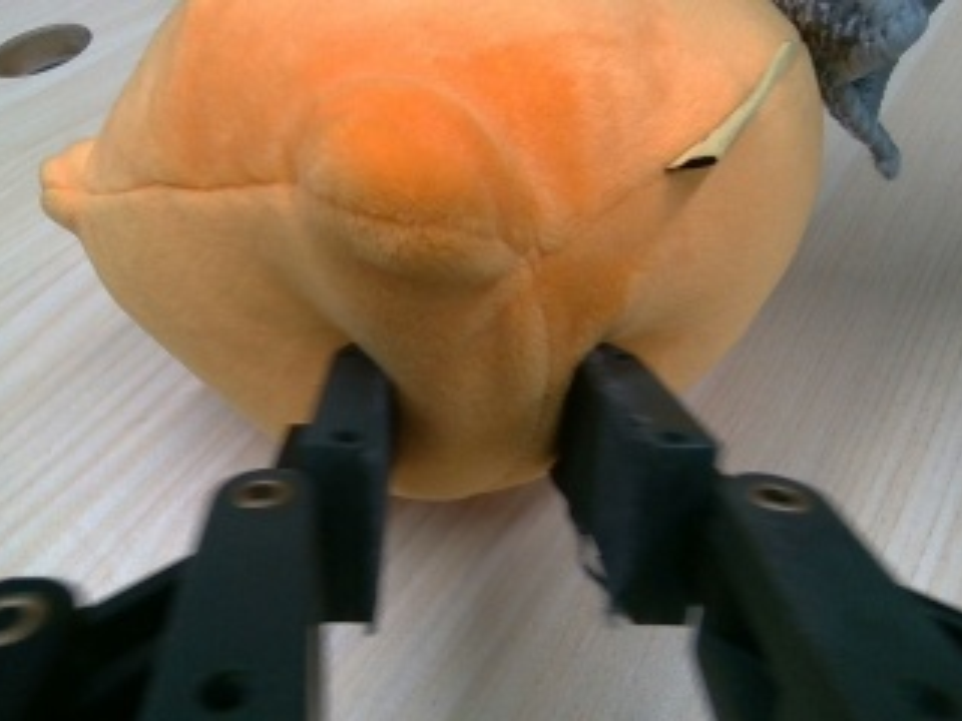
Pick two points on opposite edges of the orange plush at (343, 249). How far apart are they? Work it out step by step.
Physical size ≈ 11.4 cm
Opposite edges: (85, 249), (792, 249)
Size in the image = 792 − 85 = 707 px
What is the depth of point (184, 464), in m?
0.157
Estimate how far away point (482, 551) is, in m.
0.137
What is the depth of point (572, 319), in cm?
8.7
